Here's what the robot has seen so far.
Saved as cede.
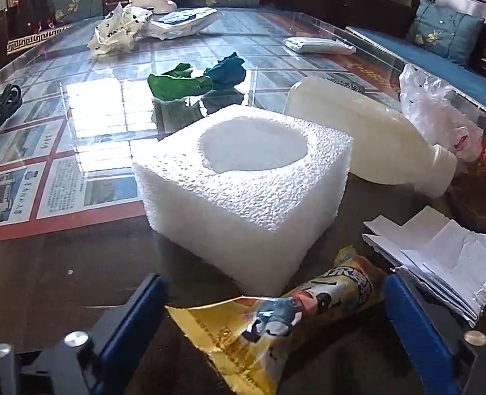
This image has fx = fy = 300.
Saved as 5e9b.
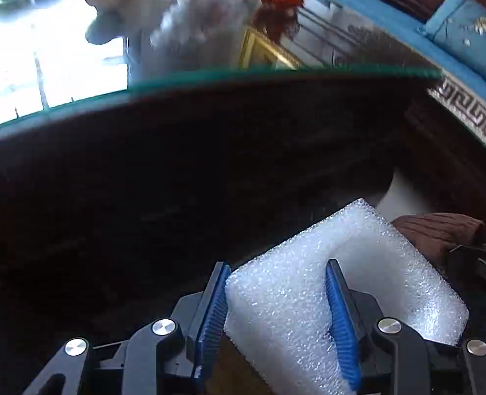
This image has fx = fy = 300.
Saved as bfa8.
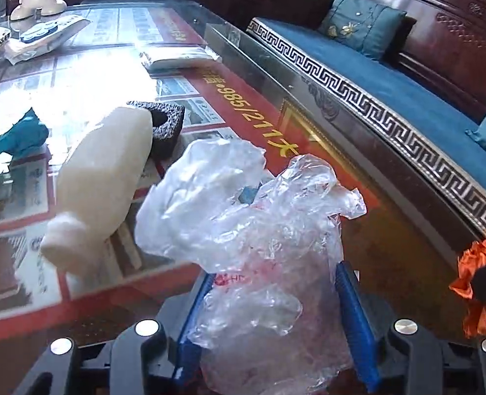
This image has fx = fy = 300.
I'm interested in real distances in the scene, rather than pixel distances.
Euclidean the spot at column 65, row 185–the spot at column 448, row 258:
33.7 centimeters
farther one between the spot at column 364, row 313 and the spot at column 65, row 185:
The spot at column 65, row 185
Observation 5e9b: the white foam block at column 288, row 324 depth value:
8.4 centimeters
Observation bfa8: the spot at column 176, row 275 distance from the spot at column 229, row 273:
11.5 centimeters
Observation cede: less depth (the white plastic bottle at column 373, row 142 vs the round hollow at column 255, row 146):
The round hollow
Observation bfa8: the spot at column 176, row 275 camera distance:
19.3 centimeters
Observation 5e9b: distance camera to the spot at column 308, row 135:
28.7 centimeters
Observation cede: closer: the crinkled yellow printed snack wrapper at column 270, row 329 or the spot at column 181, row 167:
The crinkled yellow printed snack wrapper at column 270, row 329
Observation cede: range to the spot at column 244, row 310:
8.5 centimeters
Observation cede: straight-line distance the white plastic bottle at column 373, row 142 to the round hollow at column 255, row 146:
8.9 centimeters
